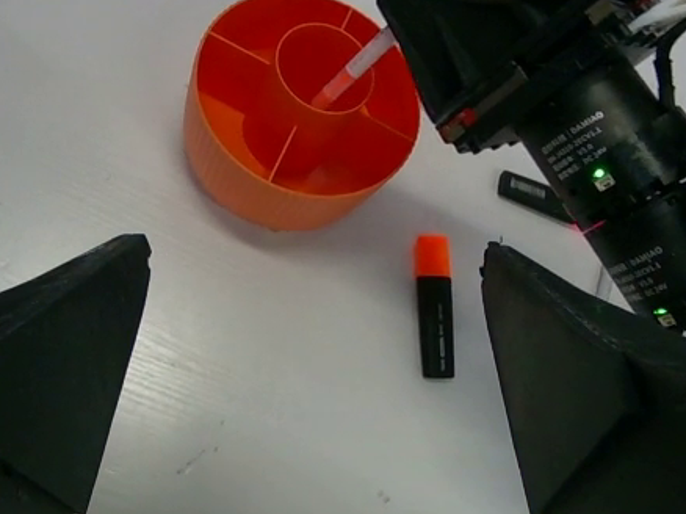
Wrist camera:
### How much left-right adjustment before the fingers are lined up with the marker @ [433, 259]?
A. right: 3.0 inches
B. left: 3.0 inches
A

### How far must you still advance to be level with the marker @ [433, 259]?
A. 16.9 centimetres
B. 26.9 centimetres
A

